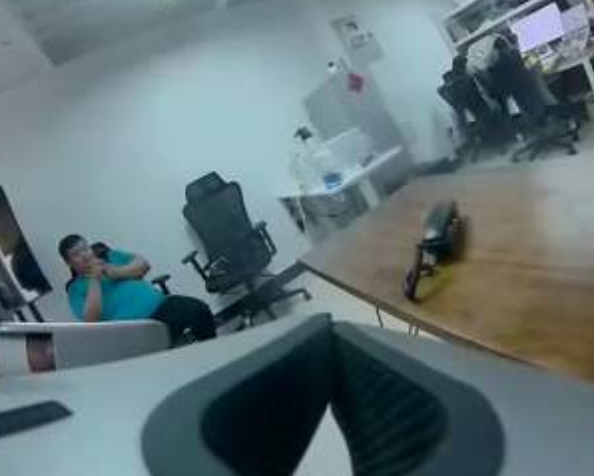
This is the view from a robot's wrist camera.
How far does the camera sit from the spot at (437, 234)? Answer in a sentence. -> It's 52cm away.
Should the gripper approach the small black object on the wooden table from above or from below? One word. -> Above
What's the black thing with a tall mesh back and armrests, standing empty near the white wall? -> It's an office chair.
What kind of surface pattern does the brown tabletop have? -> Wood grain
